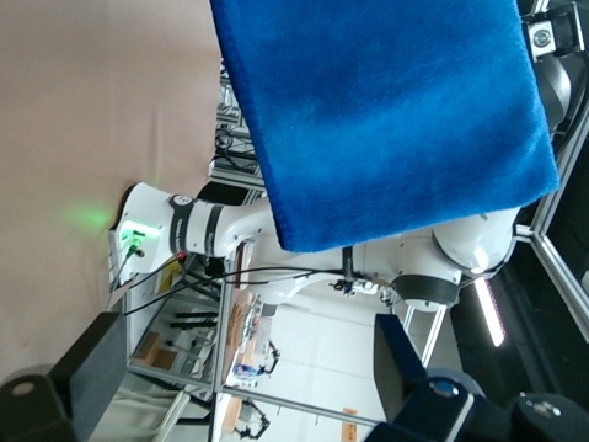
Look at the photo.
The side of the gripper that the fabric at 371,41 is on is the right.
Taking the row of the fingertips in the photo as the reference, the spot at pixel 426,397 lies below it.
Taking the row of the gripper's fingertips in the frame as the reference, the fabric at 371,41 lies above it.
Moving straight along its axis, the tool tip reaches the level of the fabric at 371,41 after 0.088 metres.
